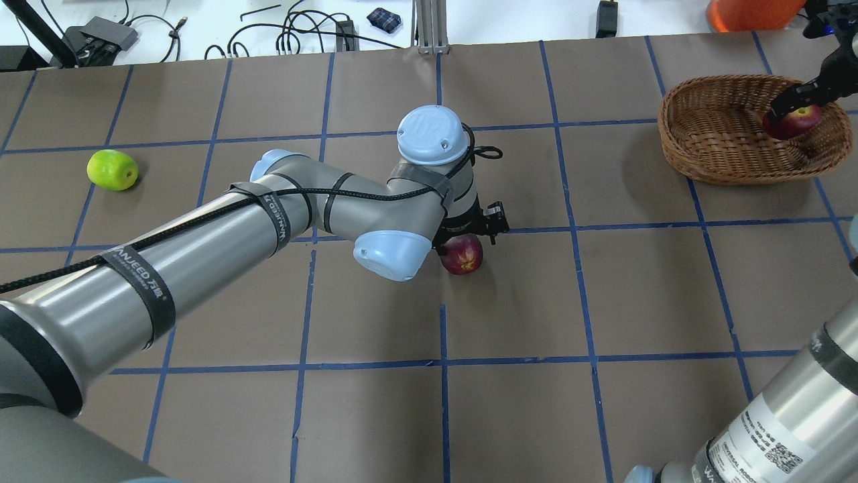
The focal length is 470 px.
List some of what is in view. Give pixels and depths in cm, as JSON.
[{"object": "black power adapter", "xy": [606, 13], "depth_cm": 116.8}, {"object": "black usb hub", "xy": [99, 43], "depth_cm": 122.7}, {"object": "aluminium frame post", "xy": [429, 27], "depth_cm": 99.9}]
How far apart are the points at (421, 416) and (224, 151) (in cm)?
67.5
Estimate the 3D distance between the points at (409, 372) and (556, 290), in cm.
29.4
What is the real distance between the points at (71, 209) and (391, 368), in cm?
73.9
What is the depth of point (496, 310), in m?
0.819
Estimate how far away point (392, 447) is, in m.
0.739
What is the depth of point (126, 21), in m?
1.288
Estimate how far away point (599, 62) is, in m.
1.036
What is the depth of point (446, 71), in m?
1.042
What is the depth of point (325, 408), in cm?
76.8
